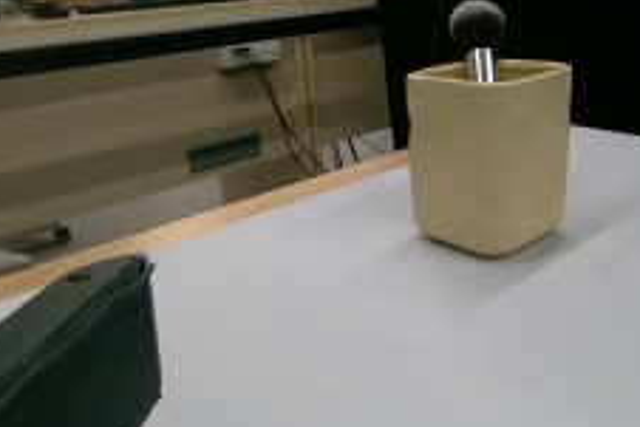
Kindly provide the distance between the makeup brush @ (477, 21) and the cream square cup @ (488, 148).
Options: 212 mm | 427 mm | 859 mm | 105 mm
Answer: 105 mm
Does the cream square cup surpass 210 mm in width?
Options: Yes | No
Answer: No
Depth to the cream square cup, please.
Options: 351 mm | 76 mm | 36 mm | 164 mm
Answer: 351 mm
